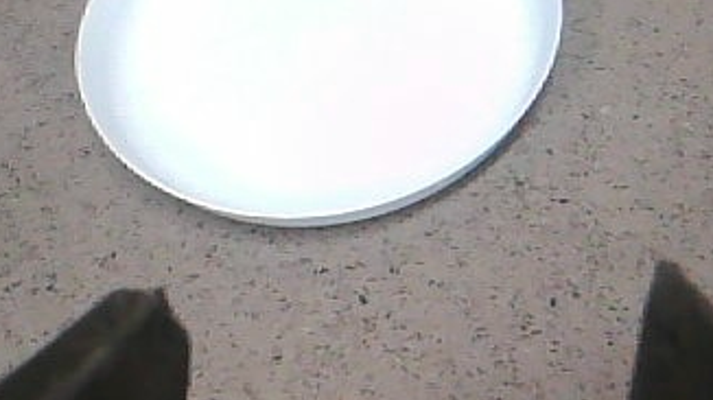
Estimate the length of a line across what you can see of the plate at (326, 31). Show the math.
Real span ≈ 18.1 cm
Opposite edges: (79, 39), (558, 39)
Span in the image = 558 - 79 = 479 px
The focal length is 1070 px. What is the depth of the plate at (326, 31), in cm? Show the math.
Depth = focal length × real span / span in the image = 1070 × 18.1 / 479 = 40.4 cm
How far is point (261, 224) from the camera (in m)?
0.372
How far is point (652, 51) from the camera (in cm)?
40.3
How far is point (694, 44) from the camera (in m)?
0.402
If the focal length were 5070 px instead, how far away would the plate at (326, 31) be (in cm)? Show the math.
Depth = focal length × real span / span in the image = 5070 × 18.1 / 479 = 191.6 cm
